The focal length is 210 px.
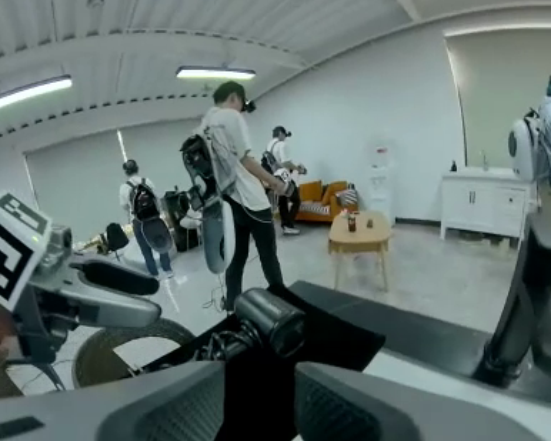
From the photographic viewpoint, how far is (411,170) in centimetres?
287.9

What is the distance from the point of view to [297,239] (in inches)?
127.31

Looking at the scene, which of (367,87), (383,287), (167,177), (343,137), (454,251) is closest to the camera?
(383,287)

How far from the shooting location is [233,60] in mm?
3052

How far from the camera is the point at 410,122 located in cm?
272.9

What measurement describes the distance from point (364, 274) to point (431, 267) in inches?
26.59

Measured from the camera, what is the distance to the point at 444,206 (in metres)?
2.285

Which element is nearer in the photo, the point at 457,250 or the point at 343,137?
the point at 457,250

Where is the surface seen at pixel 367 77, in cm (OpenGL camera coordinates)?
(139.8, 220.0, -295.0)

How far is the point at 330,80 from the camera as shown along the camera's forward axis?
337.4cm

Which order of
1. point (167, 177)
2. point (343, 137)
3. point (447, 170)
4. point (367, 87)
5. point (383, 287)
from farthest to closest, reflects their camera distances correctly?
point (167, 177) > point (343, 137) > point (367, 87) > point (447, 170) > point (383, 287)

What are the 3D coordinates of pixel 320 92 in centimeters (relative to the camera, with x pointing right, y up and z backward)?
(79.4, 226.0, -356.8)

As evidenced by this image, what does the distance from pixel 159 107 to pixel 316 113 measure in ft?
9.846

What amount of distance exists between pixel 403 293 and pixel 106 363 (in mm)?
1921

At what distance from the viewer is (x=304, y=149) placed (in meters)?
4.128

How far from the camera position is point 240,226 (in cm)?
137.7

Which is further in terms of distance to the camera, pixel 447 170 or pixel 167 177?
pixel 167 177

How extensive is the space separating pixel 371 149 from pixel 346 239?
209.4 centimetres

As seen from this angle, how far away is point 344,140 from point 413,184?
131.2 cm

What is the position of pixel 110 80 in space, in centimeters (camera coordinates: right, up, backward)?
(-233.3, 217.3, -244.2)

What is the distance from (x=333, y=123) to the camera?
3576 mm

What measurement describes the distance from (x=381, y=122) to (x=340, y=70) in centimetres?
110.1

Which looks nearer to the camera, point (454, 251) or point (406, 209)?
point (454, 251)
